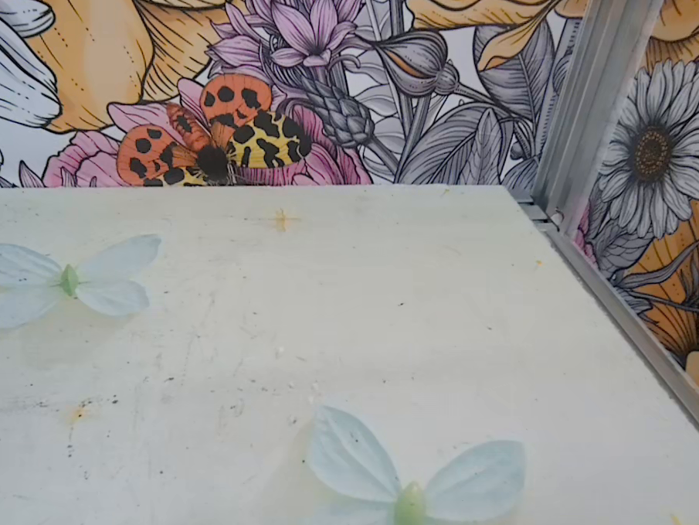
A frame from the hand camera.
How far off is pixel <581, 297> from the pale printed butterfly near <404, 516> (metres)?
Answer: 0.208 meters
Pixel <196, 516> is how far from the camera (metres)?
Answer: 0.206 meters
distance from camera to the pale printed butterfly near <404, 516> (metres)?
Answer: 0.210 meters
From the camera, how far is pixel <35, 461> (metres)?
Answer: 0.223 meters
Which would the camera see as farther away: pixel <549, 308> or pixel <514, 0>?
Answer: pixel <514, 0>
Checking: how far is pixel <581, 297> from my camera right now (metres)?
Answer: 0.346 meters
